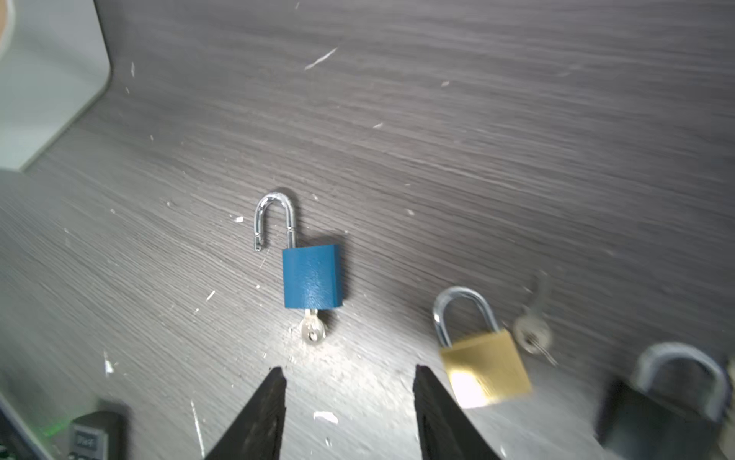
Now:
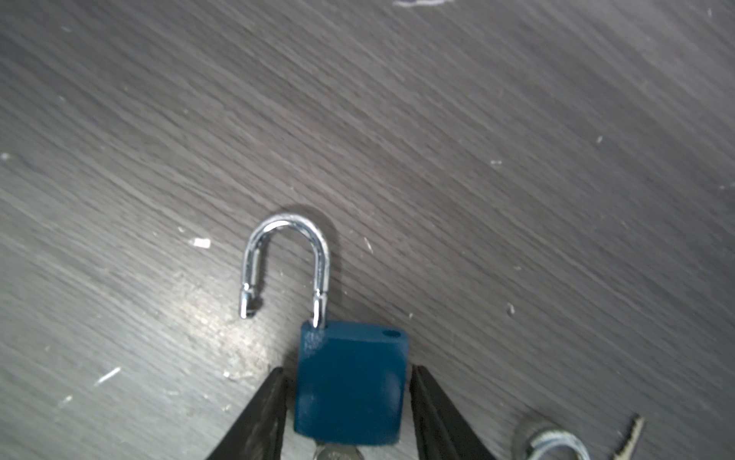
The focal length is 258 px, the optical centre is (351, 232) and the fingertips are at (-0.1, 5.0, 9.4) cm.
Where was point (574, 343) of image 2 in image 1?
[465, 225]
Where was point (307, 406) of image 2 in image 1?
[288, 292]
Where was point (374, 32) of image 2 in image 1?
[299, 86]
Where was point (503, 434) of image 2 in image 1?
[424, 301]
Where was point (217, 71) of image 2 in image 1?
[235, 136]
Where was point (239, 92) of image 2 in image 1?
[244, 141]
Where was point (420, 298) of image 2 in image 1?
[350, 220]
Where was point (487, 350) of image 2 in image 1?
[400, 244]
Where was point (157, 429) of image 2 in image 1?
[232, 321]
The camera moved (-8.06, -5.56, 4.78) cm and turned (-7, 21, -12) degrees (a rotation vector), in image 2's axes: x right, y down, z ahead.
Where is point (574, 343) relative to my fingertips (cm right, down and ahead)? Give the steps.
Same point in image 1: (465, 225)
Lens distortion: small
Without the rotation = (465, 225) rotated by (7, -21, 12) degrees = (367, 208)
Shift in x = 367 − 574 = -207 px
Pixels from centre = 367 − 351 = 16 px
Depth = (focal length × move right − pixels from centre × move ahead) / shift = (258 × (-8.06) − 16 × 4.78) / (-207) = (-2079.48 − 76.48) / (-207) = -2155.96 / (-207) = 10.4 cm
Right of the camera ≈ 9.1 cm
Down from the camera ≈ 4.2 cm
From the fingertips = (right, down, depth) − fingertips = (9.1, 4.2, 10.4) − (-0.1, 5.0, 9.4) = (9.2, -0.8, 1.0) cm
Would the fingertips close on that exact spot? no
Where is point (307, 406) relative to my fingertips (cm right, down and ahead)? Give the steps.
Same point in image 1: (288, 292)
Lens distortion: small
Without the rotation = (288, 292) rotated by (7, -21, 12) degrees = (165, 240)
Shift in y = 240 − 406 = -166 px
Pixels from centre = 240 − 232 = 8 px
Depth = (focal length × move down − pixels from centre × move ahead) / shift = (258 × (-5.56) − 8 × 4.78) / (-166) = (-1434.48 − 38.24) / (-166) = -1472.72 / (-166) = 8.9 cm
Right of the camera ≈ -1.5 cm
Down from the camera ≈ 5.6 cm
From the fingertips = (right, down, depth) − fingertips = (-1.5, 5.6, 8.9) − (-0.1, 5.0, 9.4) = (-1.4, 0.6, -0.5) cm
Would the fingertips close on that exact spot? yes
